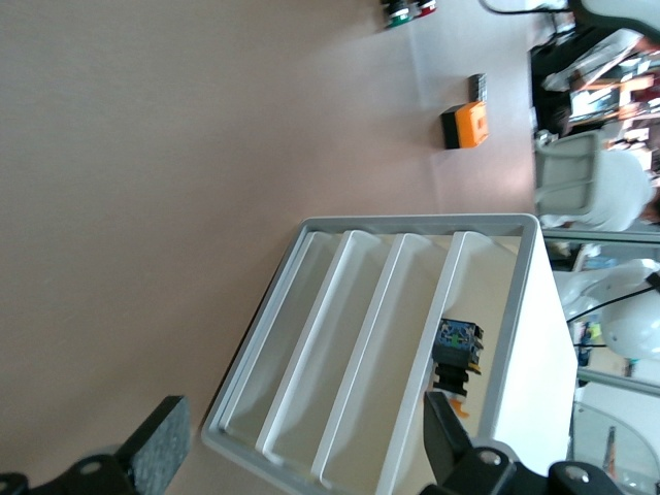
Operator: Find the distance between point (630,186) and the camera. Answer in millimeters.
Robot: ~1875 millimeters.
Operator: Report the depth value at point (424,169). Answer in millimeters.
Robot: ~784 millimeters.
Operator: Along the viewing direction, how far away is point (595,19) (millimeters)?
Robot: ~576 millimeters.
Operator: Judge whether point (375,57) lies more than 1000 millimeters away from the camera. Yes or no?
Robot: No.
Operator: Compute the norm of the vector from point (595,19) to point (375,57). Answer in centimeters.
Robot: ~31.9 centimeters.
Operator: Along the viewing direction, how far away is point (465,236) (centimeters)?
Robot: ~38.0 centimeters.
